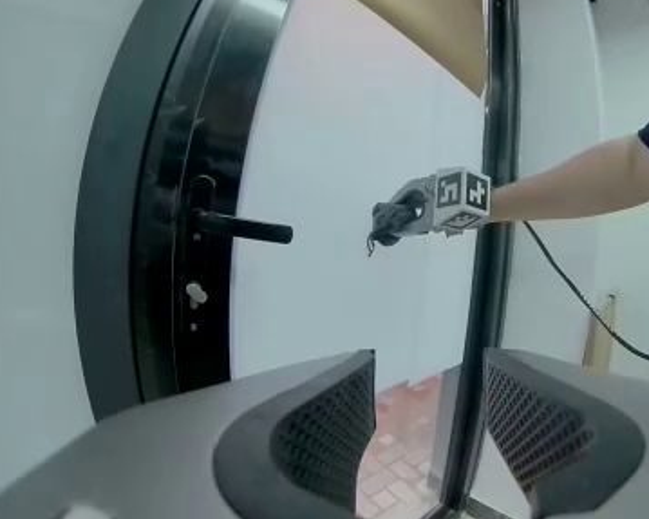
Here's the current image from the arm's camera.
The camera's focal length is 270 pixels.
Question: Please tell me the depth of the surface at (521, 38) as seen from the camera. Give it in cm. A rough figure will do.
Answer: The surface at (521, 38) sits about 64 centimeters away.

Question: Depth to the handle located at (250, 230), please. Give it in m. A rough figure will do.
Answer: About 0.35 meters.

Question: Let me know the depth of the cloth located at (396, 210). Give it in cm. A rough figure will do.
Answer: Roughly 48 centimeters from the viewpoint.

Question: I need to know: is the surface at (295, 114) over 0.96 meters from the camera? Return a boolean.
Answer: false

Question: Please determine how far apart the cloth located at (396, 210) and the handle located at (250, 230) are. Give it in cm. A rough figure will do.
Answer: 26 centimeters

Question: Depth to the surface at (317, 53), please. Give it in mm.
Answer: That's 413 millimeters.

